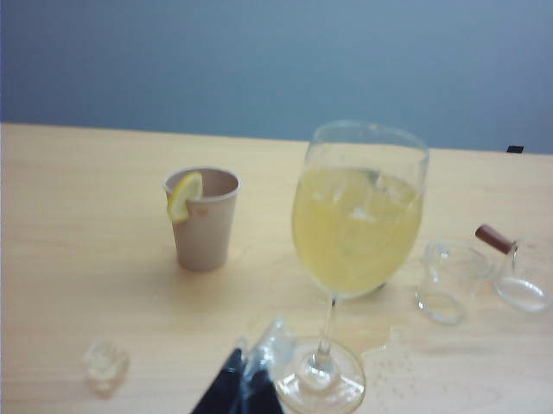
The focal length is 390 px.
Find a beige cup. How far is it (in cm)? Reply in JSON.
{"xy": [205, 220], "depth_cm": 37.3}
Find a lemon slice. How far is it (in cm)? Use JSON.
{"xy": [183, 195], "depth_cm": 34.8}
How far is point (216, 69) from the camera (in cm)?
172.3
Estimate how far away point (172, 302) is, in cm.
37.1
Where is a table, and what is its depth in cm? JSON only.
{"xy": [77, 216], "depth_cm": 48.1}
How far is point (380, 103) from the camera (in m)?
1.929
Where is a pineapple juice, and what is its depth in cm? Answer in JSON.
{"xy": [349, 234], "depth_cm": 21.3}
